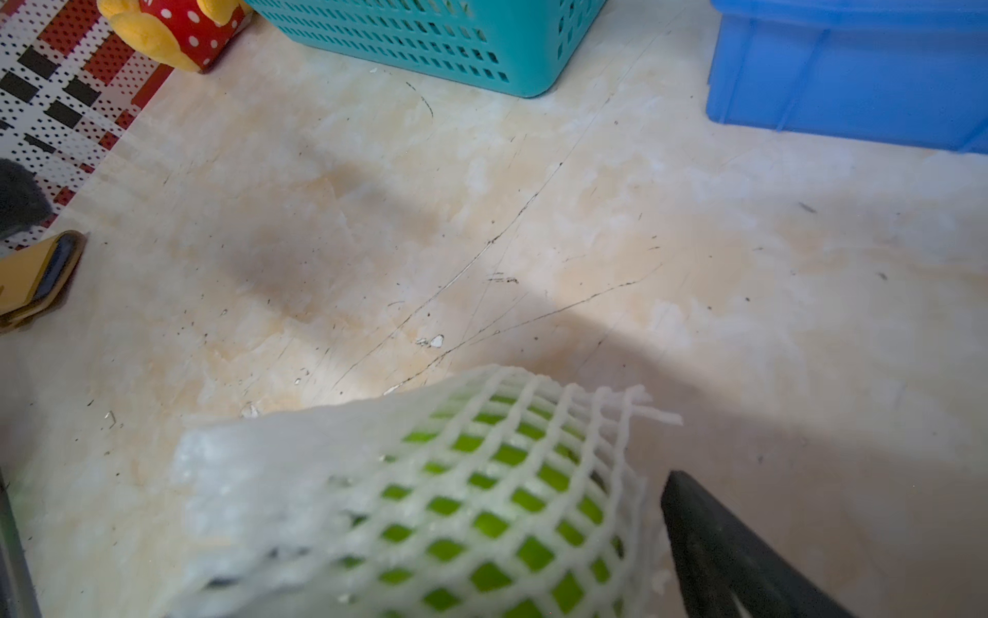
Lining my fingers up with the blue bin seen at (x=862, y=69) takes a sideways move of 4.9 inches to the right.
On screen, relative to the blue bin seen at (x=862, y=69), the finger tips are lower.
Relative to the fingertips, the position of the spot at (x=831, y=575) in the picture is lower.
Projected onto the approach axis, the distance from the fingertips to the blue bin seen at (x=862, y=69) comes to 3.1 inches.
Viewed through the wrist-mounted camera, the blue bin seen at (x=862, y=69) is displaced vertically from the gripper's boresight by 4.0 inches up.
